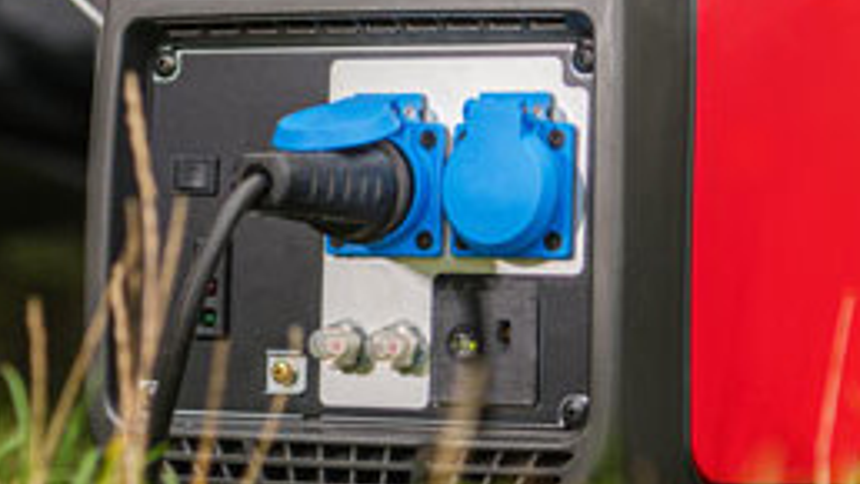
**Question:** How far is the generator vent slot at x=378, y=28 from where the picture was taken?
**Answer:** 4.8 feet

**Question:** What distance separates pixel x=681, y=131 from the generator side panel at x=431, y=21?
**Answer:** 0.3 feet

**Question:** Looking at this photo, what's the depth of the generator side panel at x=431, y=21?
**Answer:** 4.7 feet

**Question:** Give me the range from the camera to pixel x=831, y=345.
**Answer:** 4.8 feet

